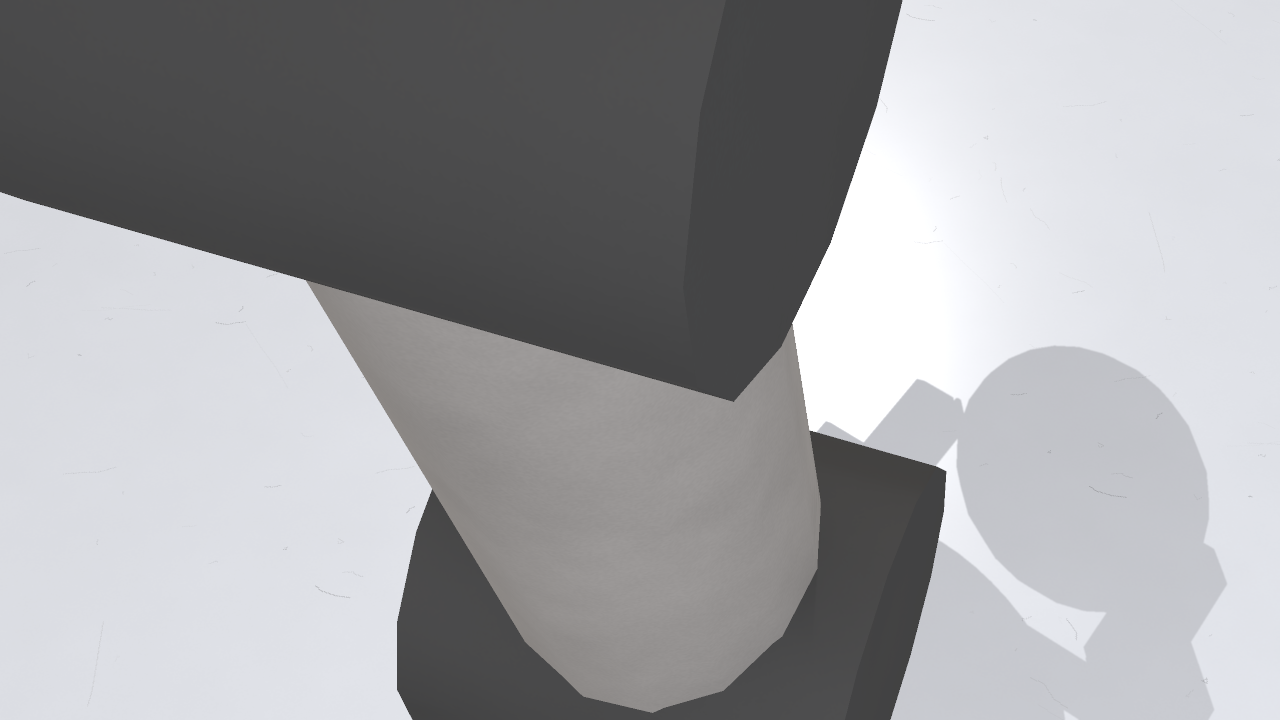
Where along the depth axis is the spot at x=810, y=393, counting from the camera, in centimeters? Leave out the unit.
75.0
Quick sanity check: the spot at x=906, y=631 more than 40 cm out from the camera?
yes
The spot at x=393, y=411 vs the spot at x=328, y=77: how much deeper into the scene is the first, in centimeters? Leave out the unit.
11.6
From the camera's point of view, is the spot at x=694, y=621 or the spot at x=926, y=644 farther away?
spot at x=926, y=644
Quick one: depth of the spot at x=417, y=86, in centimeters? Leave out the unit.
21.9
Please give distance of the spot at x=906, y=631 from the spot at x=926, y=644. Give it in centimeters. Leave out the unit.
17.8
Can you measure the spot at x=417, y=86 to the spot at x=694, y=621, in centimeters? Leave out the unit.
20.2
